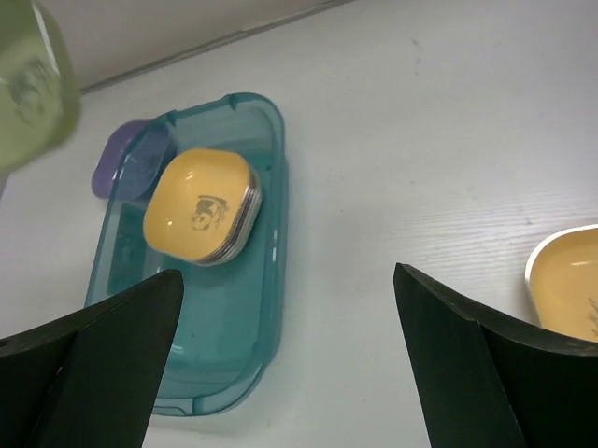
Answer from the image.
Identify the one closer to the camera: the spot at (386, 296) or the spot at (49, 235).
the spot at (386, 296)
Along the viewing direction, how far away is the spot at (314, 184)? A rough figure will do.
47 centimeters
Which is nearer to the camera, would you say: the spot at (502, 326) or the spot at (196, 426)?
the spot at (502, 326)
